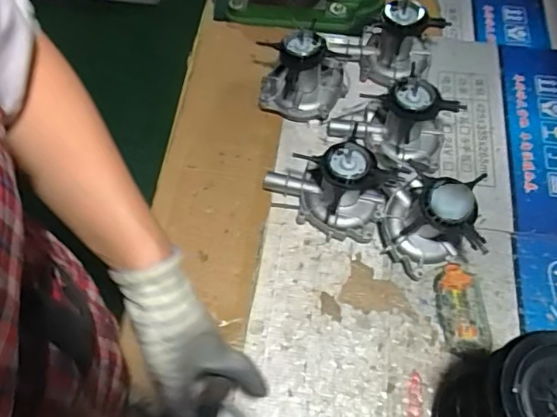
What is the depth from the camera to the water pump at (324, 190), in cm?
62.9
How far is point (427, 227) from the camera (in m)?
0.548
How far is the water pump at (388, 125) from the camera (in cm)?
67.7
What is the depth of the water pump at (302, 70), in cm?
72.0
